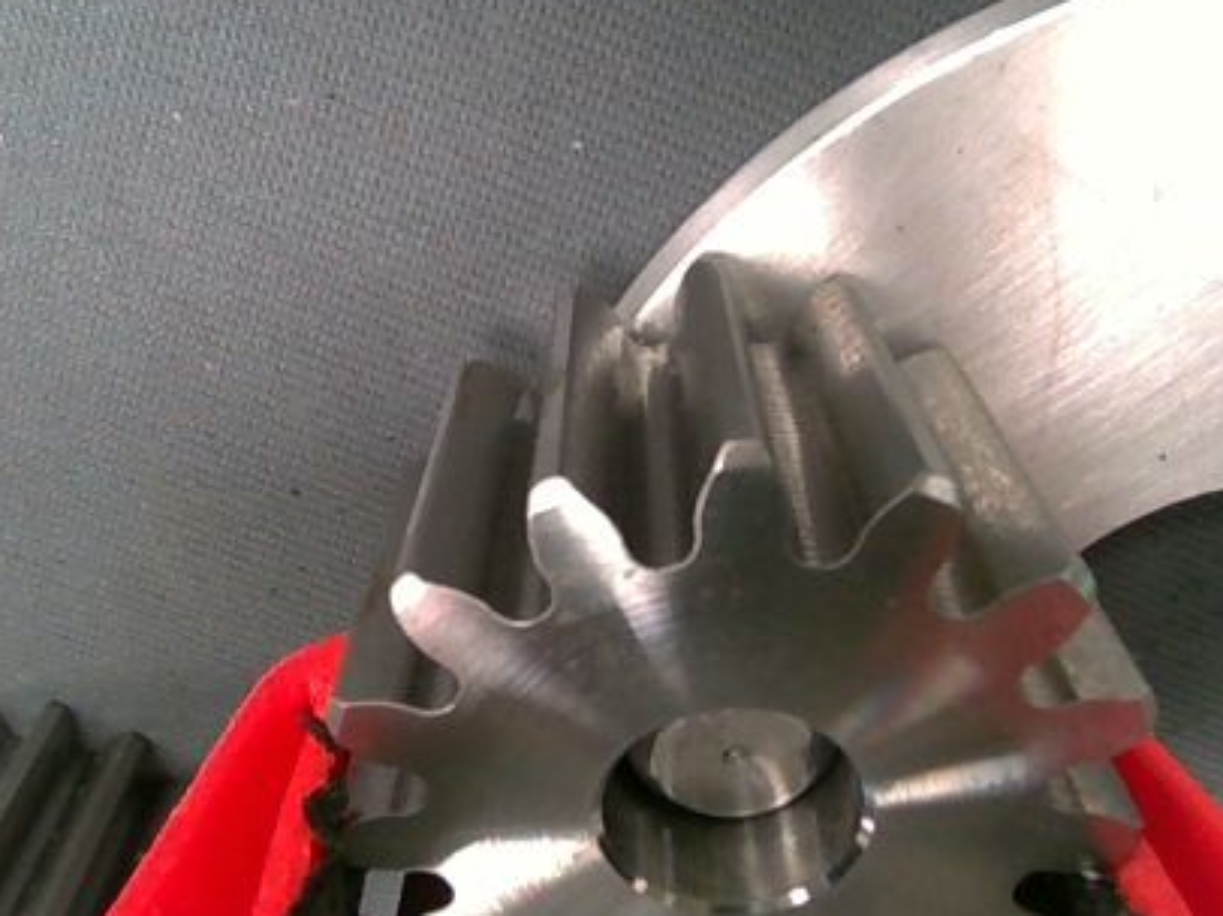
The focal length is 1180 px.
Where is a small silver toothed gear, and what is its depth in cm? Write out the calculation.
Pixel: (742, 679)
Edge pixels: (430, 870), (1031, 491)
Size in the image = √((1031 − 430)² + (870 − 491)²) = 711 px
True size ≈ 4.4 cm
Distance from the camera = focal length × true size ÷ size in the image = 1180 × 4.4 ÷ 711 = 7.3 cm
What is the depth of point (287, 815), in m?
0.071
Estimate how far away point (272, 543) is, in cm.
11.0
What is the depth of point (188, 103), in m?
0.091
